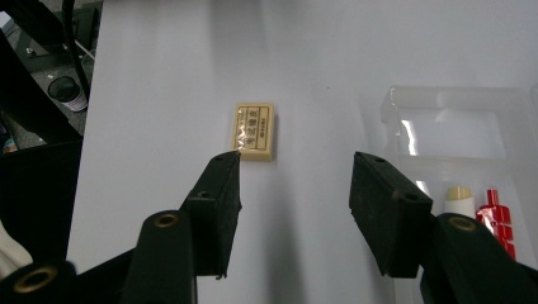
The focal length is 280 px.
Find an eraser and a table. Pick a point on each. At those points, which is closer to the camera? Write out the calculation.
Eraser: at (254, 131), depth ≈ 15.7 cm
Table: at (157, 76), depth ≈ 19.3 cm
Compare the depths: 15.7 < 19.3
Answer: eraser
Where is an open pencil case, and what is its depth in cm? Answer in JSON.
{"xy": [457, 127], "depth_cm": 16.3}
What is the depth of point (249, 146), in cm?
15.4
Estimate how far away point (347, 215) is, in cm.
14.8
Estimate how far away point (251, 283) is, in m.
0.14
